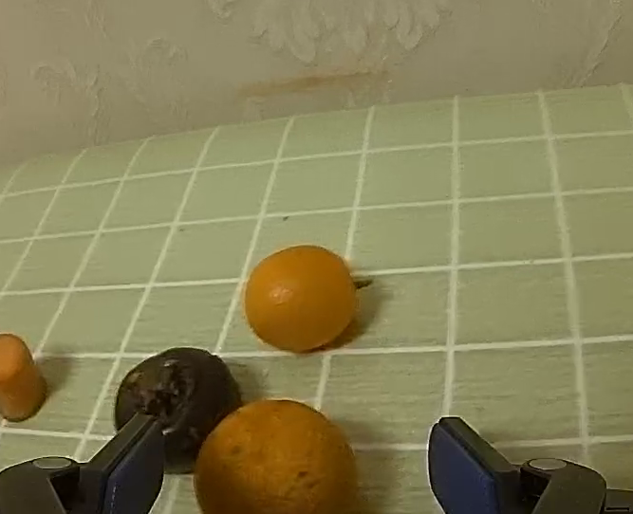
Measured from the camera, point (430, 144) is 281 millimetres away.
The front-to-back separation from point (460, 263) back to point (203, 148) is 90 millimetres.
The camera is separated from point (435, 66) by 320 millimetres.
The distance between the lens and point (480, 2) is 295 millimetres.
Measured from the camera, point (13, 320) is 266 millimetres away.
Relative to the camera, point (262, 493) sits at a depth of 148 millimetres.
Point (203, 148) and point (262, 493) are 202 millimetres apart.
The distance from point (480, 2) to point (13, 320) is 240 millimetres.
